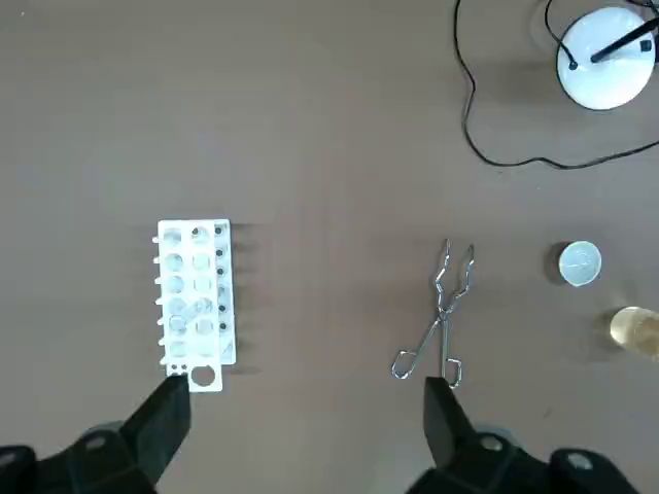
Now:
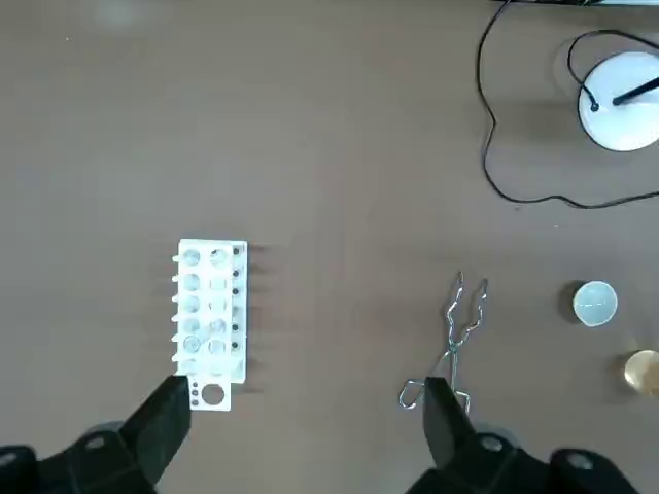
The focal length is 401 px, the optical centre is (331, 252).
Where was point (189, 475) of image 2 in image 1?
[186, 460]
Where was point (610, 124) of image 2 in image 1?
[588, 82]
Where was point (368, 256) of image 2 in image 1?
[353, 229]
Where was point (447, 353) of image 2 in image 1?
[437, 321]
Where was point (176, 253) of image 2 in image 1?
[156, 234]
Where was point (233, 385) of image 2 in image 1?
[223, 366]
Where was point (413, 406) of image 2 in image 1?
[406, 375]
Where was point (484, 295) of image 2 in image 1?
[471, 261]
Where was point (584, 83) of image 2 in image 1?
[562, 42]
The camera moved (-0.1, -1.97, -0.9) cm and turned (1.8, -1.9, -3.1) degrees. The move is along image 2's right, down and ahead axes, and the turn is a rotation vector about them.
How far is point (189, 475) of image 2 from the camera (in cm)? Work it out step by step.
In image 1: (186, 460)
Lens distortion: small
Corrected for the turn = (186, 460) rotated by (-1.8, 1.9, 3.1) degrees = (187, 466)
Disparity in y = 466 - 475 = -9 px, too small to triangulate
Estimated depth: about 63.8 cm
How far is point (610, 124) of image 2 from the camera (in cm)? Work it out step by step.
In image 1: (588, 82)
Lens distortion: small
Corrected for the turn = (588, 82) rotated by (-1.8, 1.9, 3.1) degrees = (612, 108)
Disparity in y = 108 - 124 = -16 px
Pixels from centre = 108 - 252 = -144 px
Depth = (focal length * move down - pixels from centre * move ahead) / disparity = (401 * (-1.97) - (-144) * (-0.9)) / (-16) = (-789.97 - 129.6) / (-16) = -919.57 / (-16) = 57.5 cm
